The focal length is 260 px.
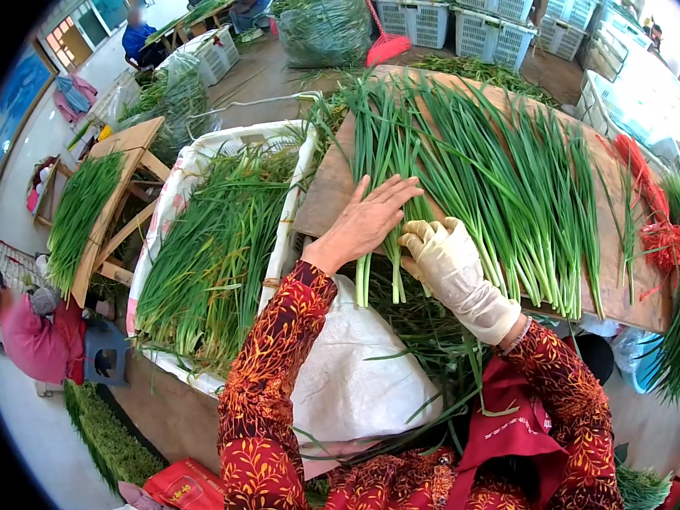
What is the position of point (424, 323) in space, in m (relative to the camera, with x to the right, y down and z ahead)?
(0.177, 0.145, 0.519)

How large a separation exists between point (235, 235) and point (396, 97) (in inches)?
18.87

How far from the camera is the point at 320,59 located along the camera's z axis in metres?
1.18

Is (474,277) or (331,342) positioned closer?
(474,277)

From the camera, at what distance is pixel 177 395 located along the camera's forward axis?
0.85 m

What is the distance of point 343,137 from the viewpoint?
438mm

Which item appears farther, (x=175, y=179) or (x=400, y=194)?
(x=175, y=179)

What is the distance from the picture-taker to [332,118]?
1.864 ft

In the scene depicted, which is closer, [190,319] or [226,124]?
[190,319]

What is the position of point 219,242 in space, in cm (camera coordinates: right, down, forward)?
(-32.2, -3.4, 64.4)

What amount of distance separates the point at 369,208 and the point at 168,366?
56.7cm

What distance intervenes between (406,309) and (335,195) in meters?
0.30

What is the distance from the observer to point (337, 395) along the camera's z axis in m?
0.32

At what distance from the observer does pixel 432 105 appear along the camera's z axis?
0.42m

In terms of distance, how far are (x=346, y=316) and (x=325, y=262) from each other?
10.6 cm

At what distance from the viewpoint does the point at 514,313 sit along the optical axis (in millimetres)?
244

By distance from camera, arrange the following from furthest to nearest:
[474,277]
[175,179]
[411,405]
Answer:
[175,179] > [411,405] > [474,277]

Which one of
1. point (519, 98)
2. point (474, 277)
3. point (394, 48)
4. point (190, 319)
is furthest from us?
point (394, 48)

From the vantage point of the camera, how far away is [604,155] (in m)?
0.31

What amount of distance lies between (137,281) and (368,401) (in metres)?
0.68

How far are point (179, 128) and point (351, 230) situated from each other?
4.308ft

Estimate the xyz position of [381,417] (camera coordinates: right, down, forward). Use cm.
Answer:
(5.0, 21.7, 29.6)

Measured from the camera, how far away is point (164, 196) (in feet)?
2.08
